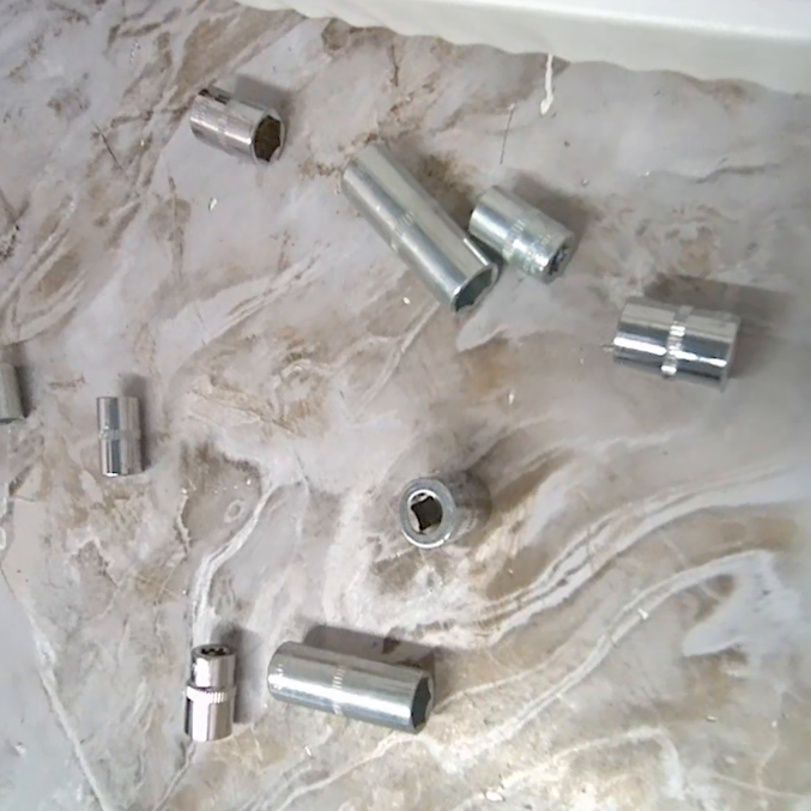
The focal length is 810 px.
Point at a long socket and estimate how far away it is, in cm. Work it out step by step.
Pixel: (375, 691)
Edge pixels: (269, 668), (429, 704)
Size in pixels = √((429 - 269)² + (704 - 668)²) = 164 px
True size ≈ 4.9 cm
Depth = focal length · true size / size in pixels = 810 · 4.9 / 164 = 24.2 cm
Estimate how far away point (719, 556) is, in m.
0.195
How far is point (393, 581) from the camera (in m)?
0.236
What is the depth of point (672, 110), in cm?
19.3
